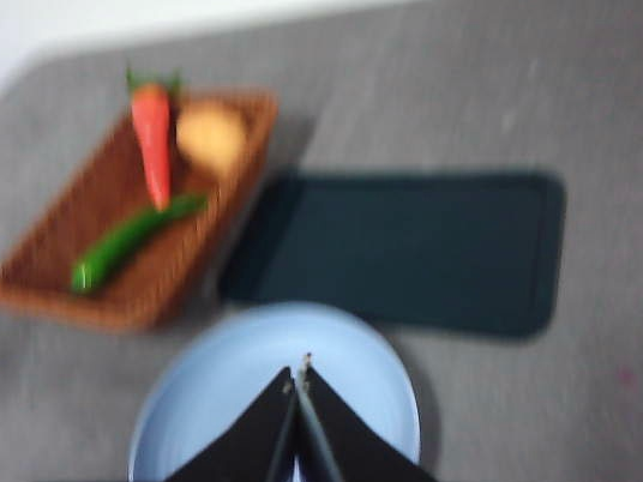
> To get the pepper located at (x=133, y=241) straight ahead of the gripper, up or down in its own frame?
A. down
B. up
A. down
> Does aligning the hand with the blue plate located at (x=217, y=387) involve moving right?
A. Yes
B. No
B. No
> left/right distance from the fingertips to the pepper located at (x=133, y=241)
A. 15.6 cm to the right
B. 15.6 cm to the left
B. 15.6 cm to the left
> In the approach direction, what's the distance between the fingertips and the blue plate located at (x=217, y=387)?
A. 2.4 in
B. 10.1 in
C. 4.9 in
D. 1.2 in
B. 10.1 in
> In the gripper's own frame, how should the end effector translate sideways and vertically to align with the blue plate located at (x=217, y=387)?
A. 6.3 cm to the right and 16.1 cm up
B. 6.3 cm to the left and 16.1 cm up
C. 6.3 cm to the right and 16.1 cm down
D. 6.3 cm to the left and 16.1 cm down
D. 6.3 cm to the left and 16.1 cm down
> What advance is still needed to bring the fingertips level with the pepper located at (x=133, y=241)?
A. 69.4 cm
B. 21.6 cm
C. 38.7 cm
C. 38.7 cm
